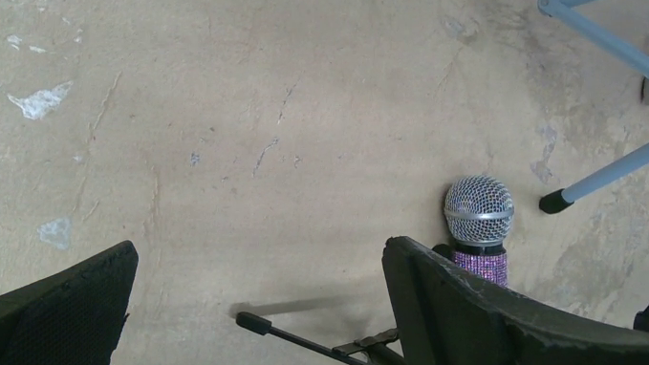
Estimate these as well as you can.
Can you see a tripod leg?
yes
